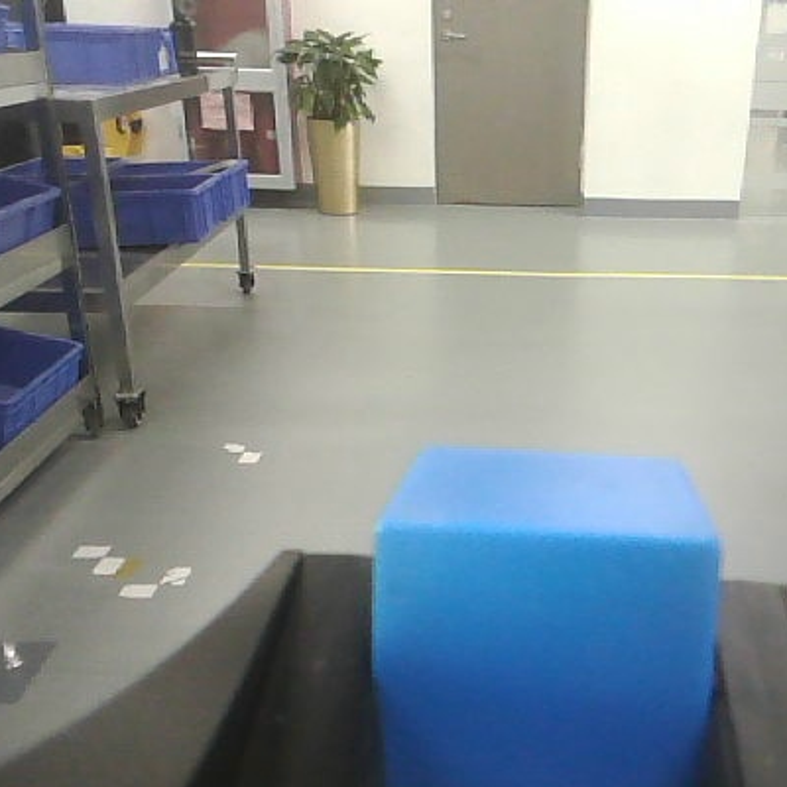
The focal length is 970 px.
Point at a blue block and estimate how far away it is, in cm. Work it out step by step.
Pixel: (545, 589)
Edge pixels: (375, 637), (713, 656)
Apparent size = sqrt((713 - 375)**2 + (656 - 637)**2) = 339 px
Physical size ~ 3.2 cm
Depth = focal length * physical size / apparent size = 970 * 3.2 / 339 = 9.2 cm
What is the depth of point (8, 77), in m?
2.174
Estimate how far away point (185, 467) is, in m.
2.465
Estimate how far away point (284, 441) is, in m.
2.613
